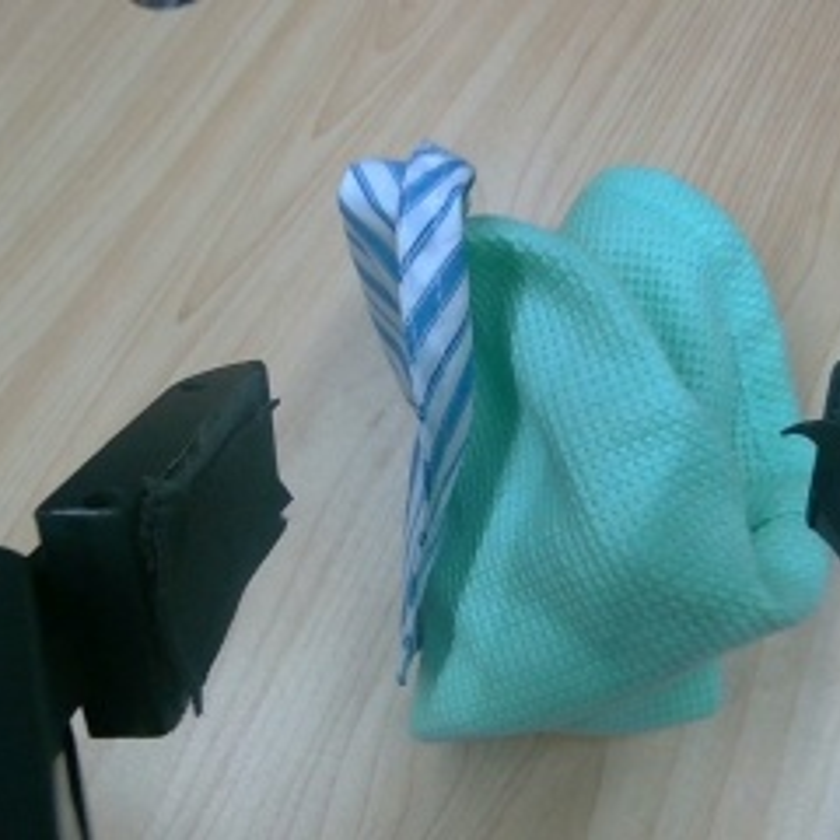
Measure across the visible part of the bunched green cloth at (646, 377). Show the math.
Actual size ≈ 12.7 cm
Endpoints: (610, 731), (668, 175)
Size in the image = √((668 - 610)² + (731 - 175)²) = 559 px
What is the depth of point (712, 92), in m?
0.233
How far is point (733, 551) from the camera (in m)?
0.131
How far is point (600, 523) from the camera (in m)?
0.133
